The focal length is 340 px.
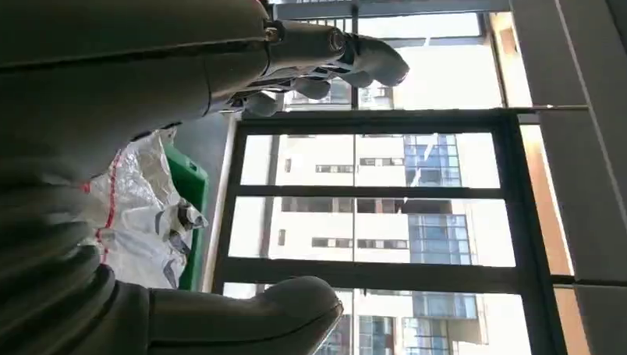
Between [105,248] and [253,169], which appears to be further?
[253,169]

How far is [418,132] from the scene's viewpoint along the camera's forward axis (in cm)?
139.4

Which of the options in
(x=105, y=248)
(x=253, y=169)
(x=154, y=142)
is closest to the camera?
(x=105, y=248)

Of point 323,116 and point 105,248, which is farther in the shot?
point 323,116

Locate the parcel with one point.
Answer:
[137, 218]

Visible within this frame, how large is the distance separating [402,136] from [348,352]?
2.812 ft

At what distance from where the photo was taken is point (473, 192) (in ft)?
4.16

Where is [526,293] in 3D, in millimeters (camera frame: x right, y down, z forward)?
(717, 391, 1105)

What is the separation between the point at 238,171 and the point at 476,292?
1030mm

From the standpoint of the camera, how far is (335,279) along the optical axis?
1.24 metres

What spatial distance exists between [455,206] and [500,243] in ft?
0.66

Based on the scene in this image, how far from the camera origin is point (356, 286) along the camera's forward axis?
1214 millimetres

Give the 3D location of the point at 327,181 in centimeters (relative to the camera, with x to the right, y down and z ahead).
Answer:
(5.8, 1.7, 140.6)

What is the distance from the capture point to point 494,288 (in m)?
1.13

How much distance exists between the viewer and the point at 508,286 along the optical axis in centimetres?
112.3

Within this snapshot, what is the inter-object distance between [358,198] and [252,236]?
0.46 meters

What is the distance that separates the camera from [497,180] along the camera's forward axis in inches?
49.79

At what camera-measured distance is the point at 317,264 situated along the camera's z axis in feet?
4.15
